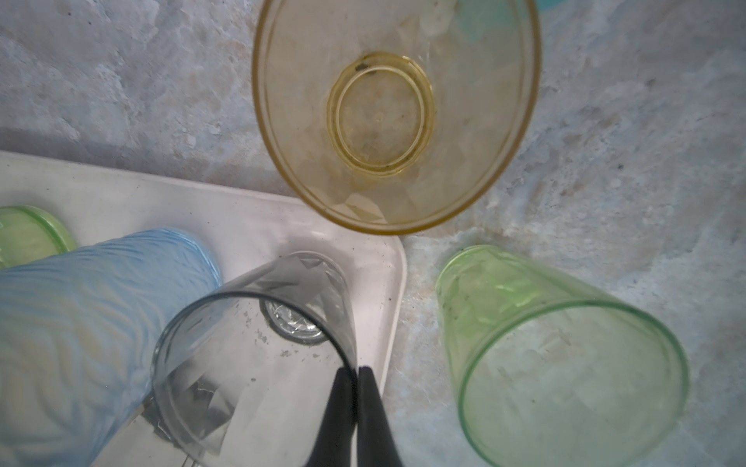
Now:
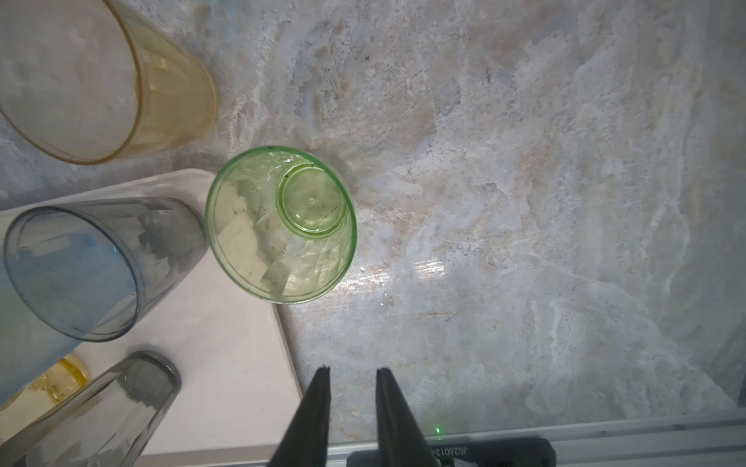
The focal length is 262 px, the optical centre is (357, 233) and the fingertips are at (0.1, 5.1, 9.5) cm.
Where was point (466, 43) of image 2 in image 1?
[732, 196]
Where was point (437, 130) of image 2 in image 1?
[651, 270]
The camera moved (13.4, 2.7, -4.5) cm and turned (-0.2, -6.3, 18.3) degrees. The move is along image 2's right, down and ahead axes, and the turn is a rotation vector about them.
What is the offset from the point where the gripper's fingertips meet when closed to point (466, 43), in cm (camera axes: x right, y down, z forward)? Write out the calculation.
Match in image 1: (732, 196)
Lens distortion: small
Without the rotation = (732, 196) rotated by (0.2, 6.3, -18.3) degrees = (797, 45)
Parallax in x = 797 − 466 = 331 px
Pixels from centre = 797 − 357 = 440 px
Depth = (focal length × move right − pixels from centre × move ahead) ÷ parallax = (262 × 13.4 − 440 × (-4.5)) ÷ 331 = (3510.8 − (-1980)) ÷ 331 = 5490.8 ÷ 331 = 16.6 cm
Right of the camera ≈ 7.0 cm
Down from the camera ≈ -11.3 cm
Offset = (right, down, depth) − fingertips = (7.0, -11.3, 16.6) − (0.1, 5.1, 9.5) = (6.9, -16.4, 7.1) cm
Between the fingers? no
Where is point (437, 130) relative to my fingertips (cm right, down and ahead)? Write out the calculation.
Match in image 1: (651, 270)
Lens distortion: small
Without the rotation = (651, 270) rotated by (0.2, 6.3, -18.3) degrees = (721, 161)
Parallax in x = 721 − 437 = 284 px
Pixels from centre = 721 − 357 = 364 px
Depth = (focal length × move right − pixels from centre × move ahead) ÷ parallax = (262 × 13.4 − 364 × (-4.5)) ÷ 284 = (3510.8 − (-1638)) ÷ 284 = 5148.8 ÷ 284 = 18.1 cm
Right of the camera ≈ 5.6 cm
Down from the camera ≈ -6.6 cm
Offset = (right, down, depth) − fingertips = (5.6, -6.6, 18.1) − (0.1, 5.1, 9.5) = (5.5, -11.7, 8.6) cm
Between the fingers? no
